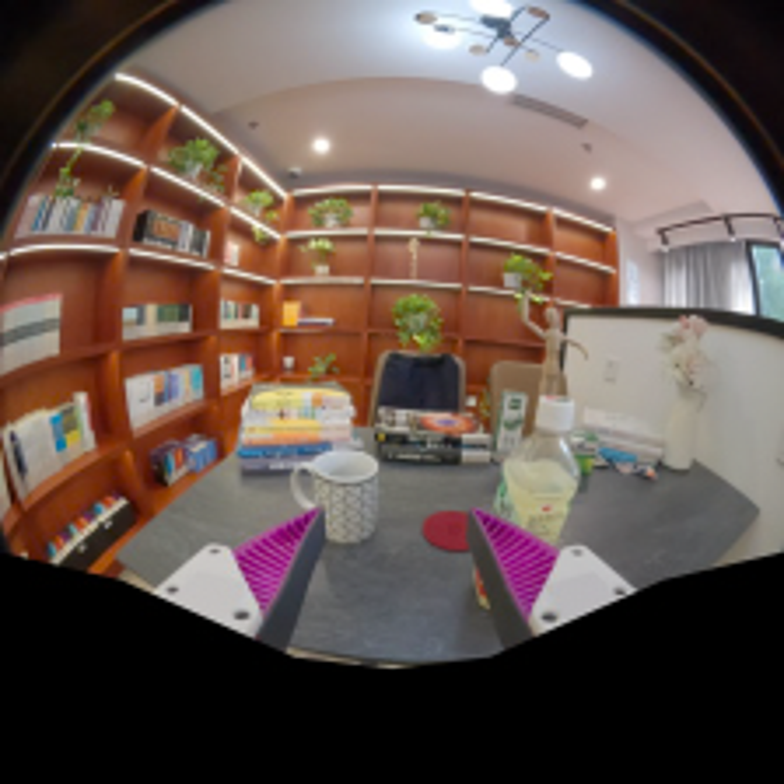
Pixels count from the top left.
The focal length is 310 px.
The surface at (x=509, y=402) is 11.3 centimetres above the table.
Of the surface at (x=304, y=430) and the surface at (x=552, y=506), the surface at (x=304, y=430) is lower.
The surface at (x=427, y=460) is 0.0 centimetres above the table.
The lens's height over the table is 25.9 centimetres.
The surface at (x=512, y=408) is 10.0 centimetres above the table.
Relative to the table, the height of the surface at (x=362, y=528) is 2.2 centimetres.
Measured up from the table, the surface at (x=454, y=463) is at 0.0 centimetres.
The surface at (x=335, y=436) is 4.9 centimetres above the table.
